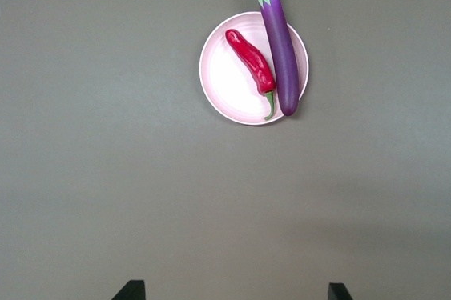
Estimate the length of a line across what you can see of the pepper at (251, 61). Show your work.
Real size ~ 15.0 cm
Opposite edges: (236, 30), (274, 107)
Apparent size = sqrt((274 - 236)**2 + (107 - 30)**2) = 86 px
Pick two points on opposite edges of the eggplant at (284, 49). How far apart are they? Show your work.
Real size ~ 3.8 cm
Opposite edges: (272, 52), (293, 47)
Apparent size = sqrt((293 - 272)**2 + (52 - 47)**2) = 22 px
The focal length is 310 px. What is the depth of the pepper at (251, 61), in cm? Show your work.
Distance = focal length * real size / apparent size = 310 * 15.0 / 86 = 54.1 cm
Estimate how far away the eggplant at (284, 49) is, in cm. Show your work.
Distance = focal length * real size / apparent size = 310 * 3.8 / 22 = 53.5 cm
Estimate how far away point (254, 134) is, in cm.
59.8
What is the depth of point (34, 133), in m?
0.61
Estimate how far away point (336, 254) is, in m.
0.62
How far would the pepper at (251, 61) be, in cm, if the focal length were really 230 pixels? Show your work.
Distance = focal length * real size / apparent size = 230 * 15.0 / 86 = 40.1 cm
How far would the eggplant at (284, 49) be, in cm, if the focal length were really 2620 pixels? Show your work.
Distance = focal length * real size / apparent size = 2620 * 3.8 / 22 = 452.5 cm
